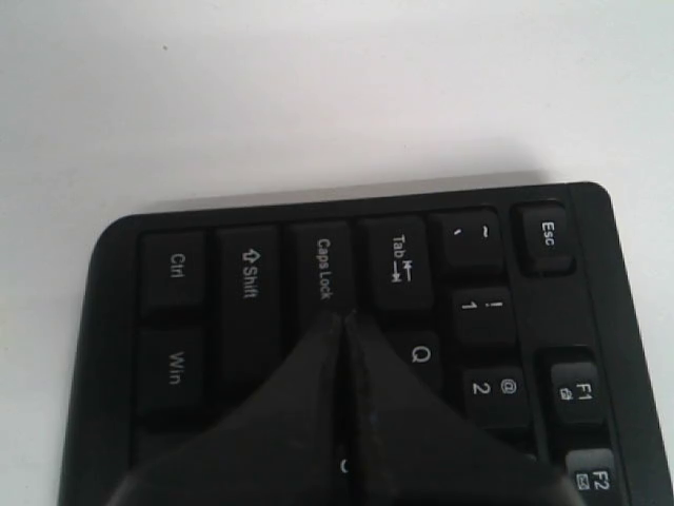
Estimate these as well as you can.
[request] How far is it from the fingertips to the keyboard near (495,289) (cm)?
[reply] 4.3 cm
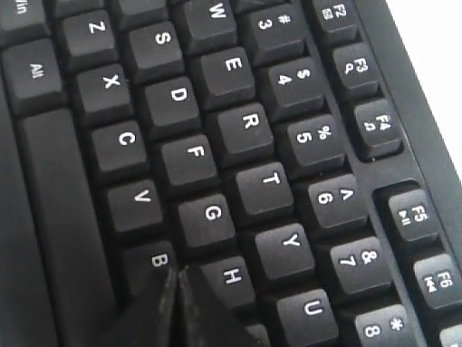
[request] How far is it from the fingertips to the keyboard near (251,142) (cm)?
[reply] 5.6 cm
